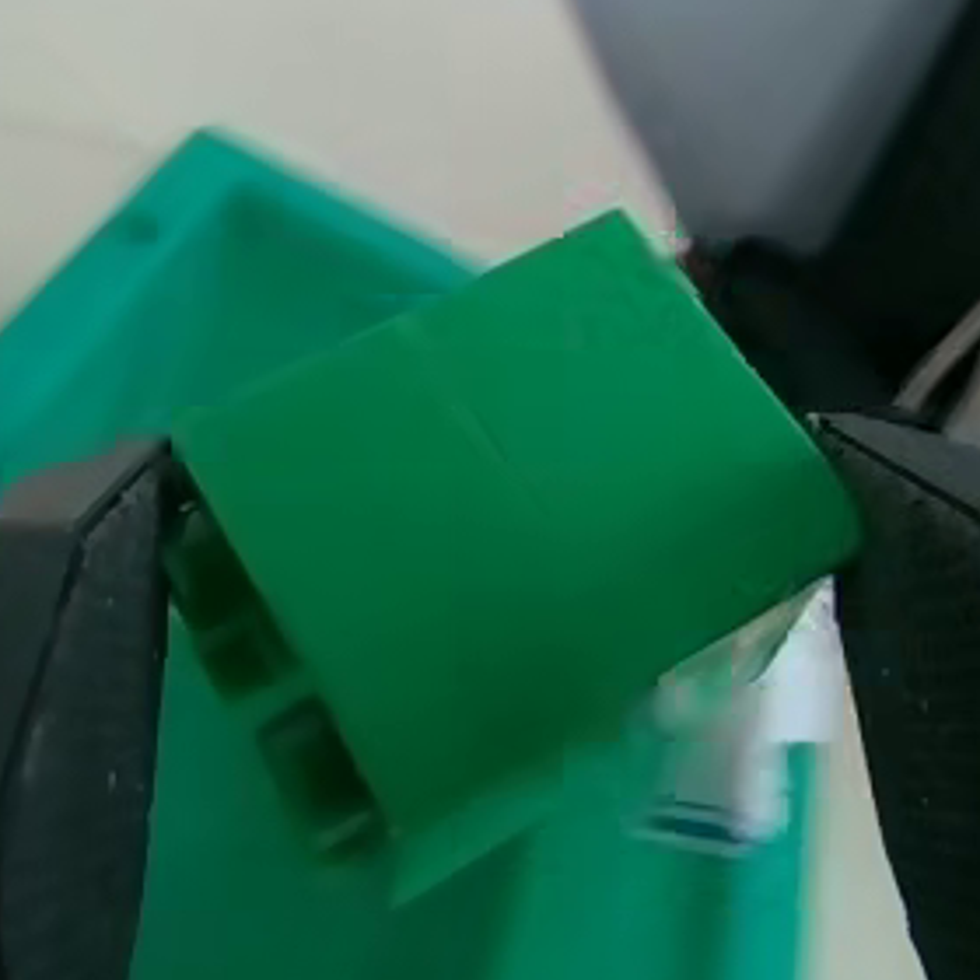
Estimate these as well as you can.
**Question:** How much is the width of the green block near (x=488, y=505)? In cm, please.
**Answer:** Probably around 4.0 cm.

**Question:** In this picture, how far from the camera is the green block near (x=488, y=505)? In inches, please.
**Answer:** 3.9 in or so.

